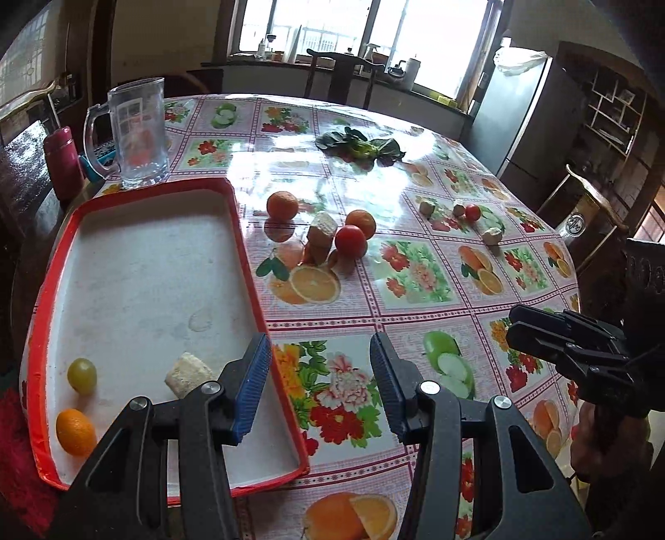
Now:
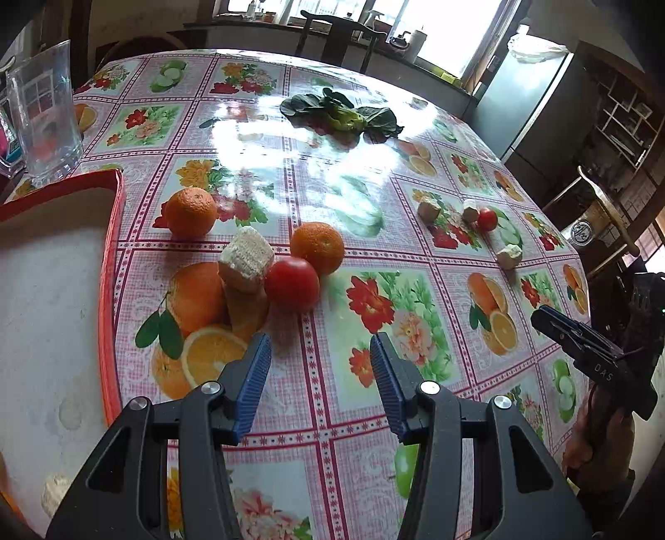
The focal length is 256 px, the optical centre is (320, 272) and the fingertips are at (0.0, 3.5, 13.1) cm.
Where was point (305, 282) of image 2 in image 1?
[359, 237]
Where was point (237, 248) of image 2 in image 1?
[319, 220]
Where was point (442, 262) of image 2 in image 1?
[439, 238]
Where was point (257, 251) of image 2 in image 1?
[330, 222]
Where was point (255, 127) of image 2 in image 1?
[301, 156]
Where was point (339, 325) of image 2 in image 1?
[378, 266]
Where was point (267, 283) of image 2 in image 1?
[336, 240]
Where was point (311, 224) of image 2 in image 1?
[356, 210]
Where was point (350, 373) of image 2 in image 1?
[388, 289]
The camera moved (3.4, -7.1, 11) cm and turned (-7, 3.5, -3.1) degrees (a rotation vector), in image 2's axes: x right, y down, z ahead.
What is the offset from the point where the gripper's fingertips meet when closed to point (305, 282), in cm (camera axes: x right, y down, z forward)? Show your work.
In image 1: (359, 237)
Lens distortion: small
With the camera's turn undone = (359, 237) rotated by (7, -3.5, 3.1) degrees = (347, 207)
Disparity in y = 207 - 282 = -75 px
Pixels from centre = 207 - 272 = -65 px
Depth = (focal length · move down - pixels from centre · move ahead) / disparity = (256 · (-7.1) - (-65) · 11) / (-75) = (-1817.6 - (-715)) / (-75) = -1102.6 / (-75) = 14.7 cm
Right of the camera = (x - centre x) · depth / focal length = (305 - 320) · 14.7 / 256 = -0.9 cm
Down from the camera = (y - centre y) · depth / focal length = (282 - 272) · 14.7 / 256 = 0.6 cm
From the fingertips = (right, down, depth) - fingertips = (-0.9, 0.6, 14.7) - (0.0, 3.5, 13.1) = (-0.9, -2.9, 1.6) cm
Between the fingers? no
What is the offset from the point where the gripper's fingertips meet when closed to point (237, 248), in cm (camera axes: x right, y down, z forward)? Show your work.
In image 1: (319, 220)
Lens distortion: small
With the camera's turn undone = (319, 220) rotated by (7, -3.5, 3.1) degrees = (307, 186)
Disparity in x = 307 - 237 = 70 px
Pixels from centre = 307 - 320 = -13 px
Depth = (focal length · move right - pixels from centre · move ahead) / disparity = (256 · 3.4 - (-13) · 11) / 70 = (870.4 - (-143)) / 70 = 1013.4 / 70 = 14.5 cm
Right of the camera = (x - centre x) · depth / focal length = (237 - 320) · 14.5 / 256 = -4.7 cm
Down from the camera = (y - centre y) · depth / focal length = (248 - 272) · 14.5 / 256 = -1.4 cm
From the fingertips = (right, down, depth) - fingertips = (-4.7, -1.4, 14.5) - (0.0, 3.5, 13.1) = (-4.7, -4.9, 1.4) cm
Between the fingers? no
